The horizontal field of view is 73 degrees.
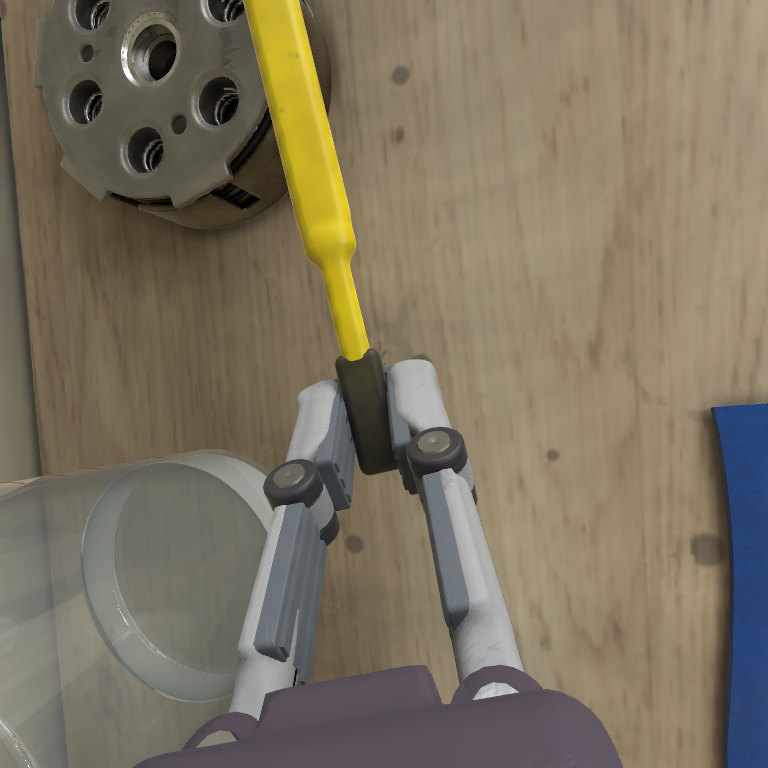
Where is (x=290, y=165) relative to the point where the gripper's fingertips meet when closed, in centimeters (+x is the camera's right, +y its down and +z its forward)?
(-2.1, -6.7, 0.3)

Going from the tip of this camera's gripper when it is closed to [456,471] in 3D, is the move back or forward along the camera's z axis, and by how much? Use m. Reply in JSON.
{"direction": "back", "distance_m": 0.028}

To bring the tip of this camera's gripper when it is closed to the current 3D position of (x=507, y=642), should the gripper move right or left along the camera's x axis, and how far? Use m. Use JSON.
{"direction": "right", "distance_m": 0.020}

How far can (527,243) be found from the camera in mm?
194

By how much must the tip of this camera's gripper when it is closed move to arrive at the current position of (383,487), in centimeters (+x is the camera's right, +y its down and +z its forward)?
(0.3, 3.2, 8.8)

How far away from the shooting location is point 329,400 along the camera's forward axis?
0.130m

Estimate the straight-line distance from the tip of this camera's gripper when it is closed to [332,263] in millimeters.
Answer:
43

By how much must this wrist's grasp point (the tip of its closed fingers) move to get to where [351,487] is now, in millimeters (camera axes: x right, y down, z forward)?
(-4, 13, -10)

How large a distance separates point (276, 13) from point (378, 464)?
0.118 m

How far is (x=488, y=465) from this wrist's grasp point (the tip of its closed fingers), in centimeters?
8.9

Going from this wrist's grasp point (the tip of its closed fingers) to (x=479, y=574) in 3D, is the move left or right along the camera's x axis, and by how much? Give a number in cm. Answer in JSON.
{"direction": "right", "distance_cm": 1.7}

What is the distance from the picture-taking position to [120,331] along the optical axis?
0.253 m

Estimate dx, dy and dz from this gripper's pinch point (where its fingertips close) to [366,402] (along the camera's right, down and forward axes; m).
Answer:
(-0.001, -0.006, 0.001)

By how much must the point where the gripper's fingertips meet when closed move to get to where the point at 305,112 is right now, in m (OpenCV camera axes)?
(-0.017, -0.080, 0.002)

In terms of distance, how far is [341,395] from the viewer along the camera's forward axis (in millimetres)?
134

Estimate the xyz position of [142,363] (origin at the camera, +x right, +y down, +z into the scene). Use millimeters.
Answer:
(-117, -10, 250)

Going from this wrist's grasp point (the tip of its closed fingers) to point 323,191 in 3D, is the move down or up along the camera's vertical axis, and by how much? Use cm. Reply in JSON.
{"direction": "up", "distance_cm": 6.0}

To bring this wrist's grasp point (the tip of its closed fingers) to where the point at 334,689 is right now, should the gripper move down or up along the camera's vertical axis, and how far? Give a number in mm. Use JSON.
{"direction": "down", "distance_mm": 24}
